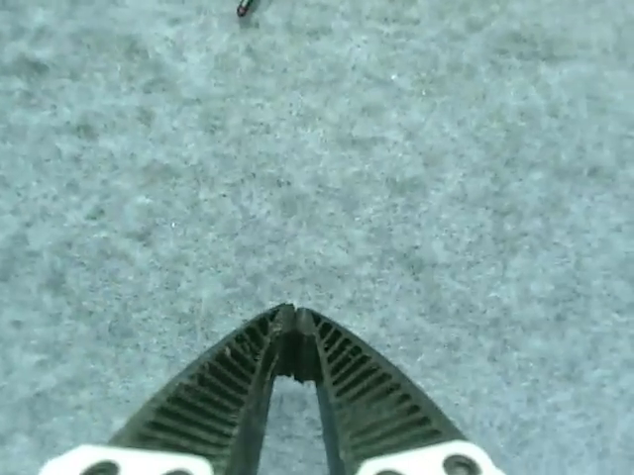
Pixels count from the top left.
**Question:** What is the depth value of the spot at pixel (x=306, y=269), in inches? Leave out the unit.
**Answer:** 5.6

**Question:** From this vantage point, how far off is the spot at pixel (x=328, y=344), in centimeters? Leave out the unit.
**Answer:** 10.8

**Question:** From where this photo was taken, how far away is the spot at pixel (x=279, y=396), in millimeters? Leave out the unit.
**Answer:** 135

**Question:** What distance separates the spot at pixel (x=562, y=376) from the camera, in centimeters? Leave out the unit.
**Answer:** 14.1

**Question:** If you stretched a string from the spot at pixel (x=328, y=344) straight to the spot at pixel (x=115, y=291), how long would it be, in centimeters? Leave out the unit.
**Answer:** 7.4

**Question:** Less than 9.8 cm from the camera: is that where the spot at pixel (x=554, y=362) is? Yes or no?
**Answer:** no

